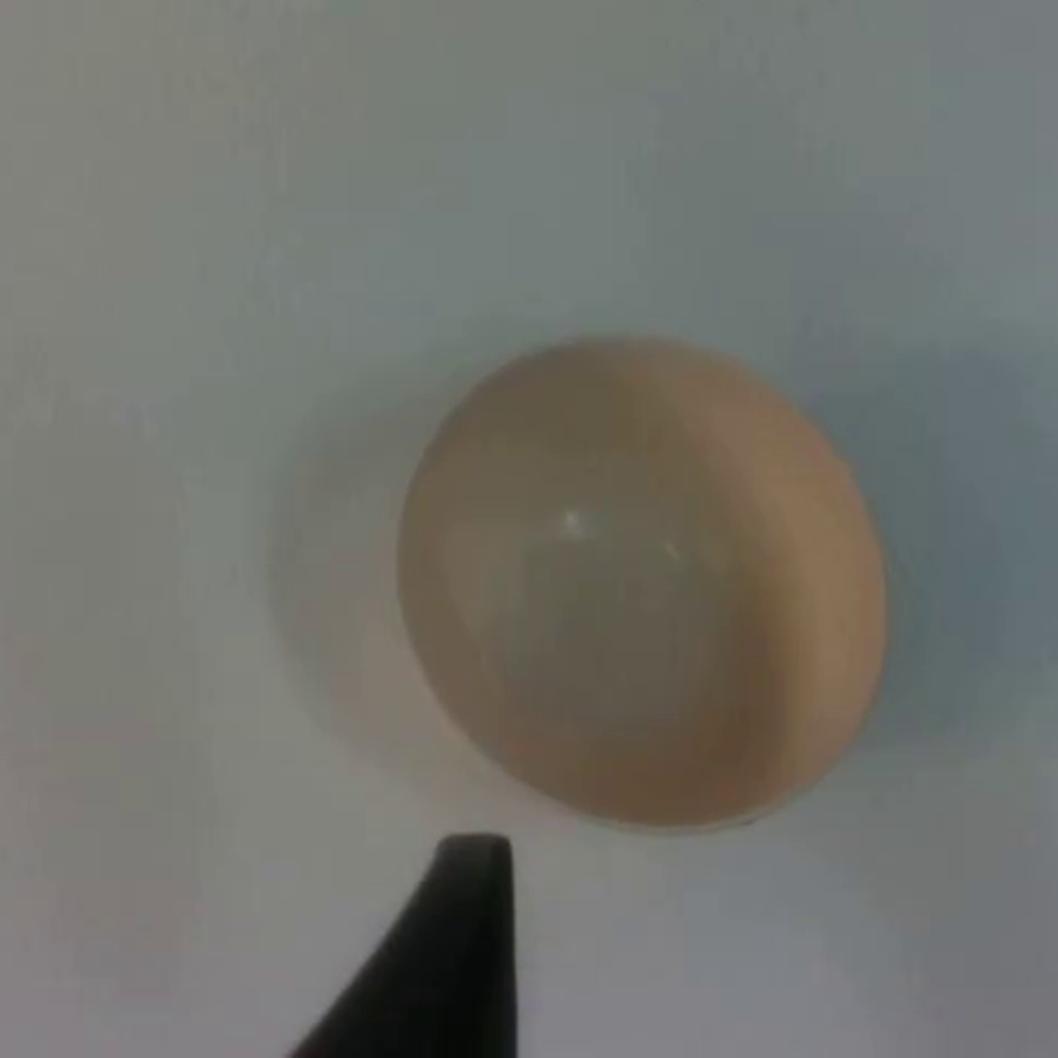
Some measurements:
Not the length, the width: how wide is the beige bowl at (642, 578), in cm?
14.8 centimeters
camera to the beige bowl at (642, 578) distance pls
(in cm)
44.9 centimeters
